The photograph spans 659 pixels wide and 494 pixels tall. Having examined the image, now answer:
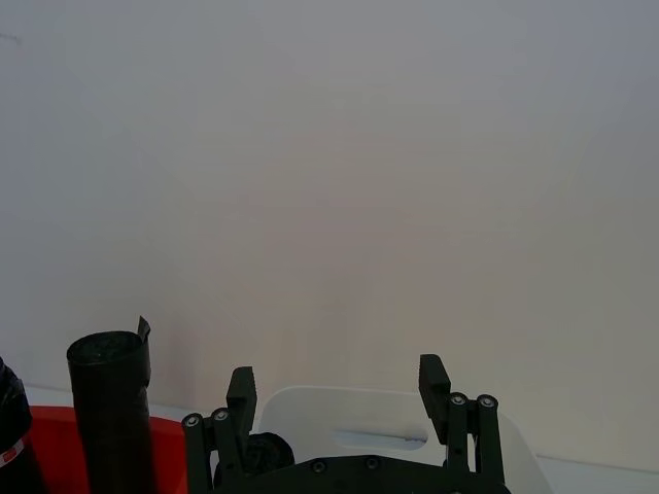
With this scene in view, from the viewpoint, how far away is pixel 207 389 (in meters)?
0.427

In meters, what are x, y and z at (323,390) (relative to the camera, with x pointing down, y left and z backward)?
(0.115, 0.003, -0.324)

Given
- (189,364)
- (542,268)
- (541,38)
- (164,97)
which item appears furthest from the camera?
(189,364)

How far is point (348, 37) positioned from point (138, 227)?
0.237m

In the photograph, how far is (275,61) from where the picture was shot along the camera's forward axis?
298 mm

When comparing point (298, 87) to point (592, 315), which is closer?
point (298, 87)

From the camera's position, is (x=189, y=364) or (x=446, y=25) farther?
(x=189, y=364)

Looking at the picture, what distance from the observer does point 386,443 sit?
34.1cm

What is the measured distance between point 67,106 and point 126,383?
0.731 ft

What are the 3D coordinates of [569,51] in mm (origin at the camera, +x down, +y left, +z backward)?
(-136, -168, -279)

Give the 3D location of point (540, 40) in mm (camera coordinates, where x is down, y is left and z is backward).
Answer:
(-143, -147, -278)

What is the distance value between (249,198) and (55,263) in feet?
0.667

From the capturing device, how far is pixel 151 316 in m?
0.395

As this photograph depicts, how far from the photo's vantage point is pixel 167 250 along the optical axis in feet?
1.198

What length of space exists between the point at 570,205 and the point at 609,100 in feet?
0.262

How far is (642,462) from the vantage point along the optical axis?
1.391 ft

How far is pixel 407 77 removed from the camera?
0.968ft

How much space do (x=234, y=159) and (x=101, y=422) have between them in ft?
0.698

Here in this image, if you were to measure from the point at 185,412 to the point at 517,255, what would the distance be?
1.218 ft

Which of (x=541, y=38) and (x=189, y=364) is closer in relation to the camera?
(x=541, y=38)

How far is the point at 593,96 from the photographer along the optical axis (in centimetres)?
28.9

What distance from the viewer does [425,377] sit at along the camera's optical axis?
0.153 m

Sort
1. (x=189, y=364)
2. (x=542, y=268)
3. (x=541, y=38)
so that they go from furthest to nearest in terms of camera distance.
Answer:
(x=189, y=364)
(x=542, y=268)
(x=541, y=38)
